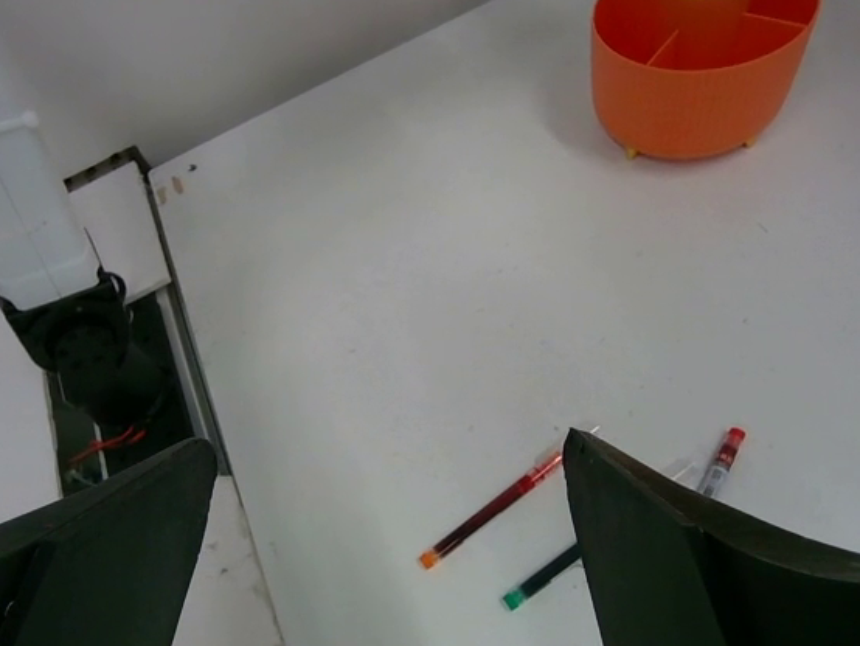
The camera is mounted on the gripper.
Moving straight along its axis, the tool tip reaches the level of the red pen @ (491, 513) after 9.6 centimetres.
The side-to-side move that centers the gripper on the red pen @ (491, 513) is 5.7 centimetres to the right.
